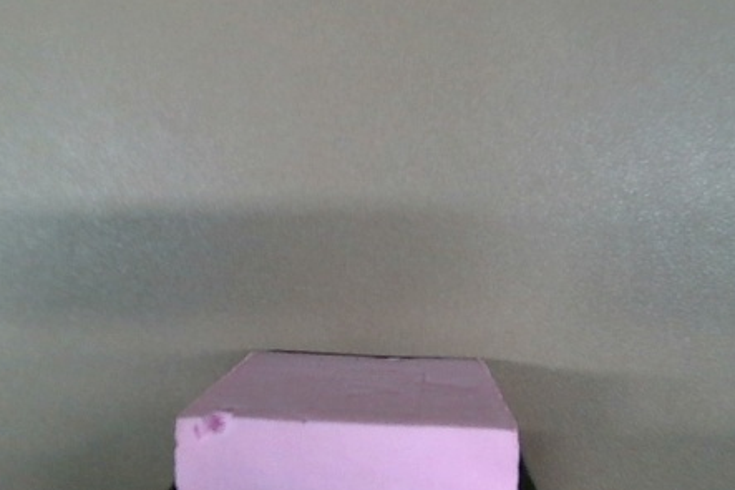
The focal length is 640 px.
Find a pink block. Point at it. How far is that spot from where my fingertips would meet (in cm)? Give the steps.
Where the fingertips would meet: pixel (359, 459), depth ~ 16.4 cm
Pink block: pixel (349, 480), depth ~ 11.5 cm
Ahead = object depth - fingertip depth = 11.5 - 16.4 = -4.9 cm
Right of the fingertips ~ 0.1 cm
Down from the fingertips ~ -1.4 cm
Total distance = sqrt(ahead**2 + right**2 + down**2) = sqrt((-4.9)**2 + 0.1**2 + (-1.4)**2) = 5.1 cm
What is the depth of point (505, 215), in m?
0.172
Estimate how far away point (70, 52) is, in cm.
18.1
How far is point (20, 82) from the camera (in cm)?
18.2
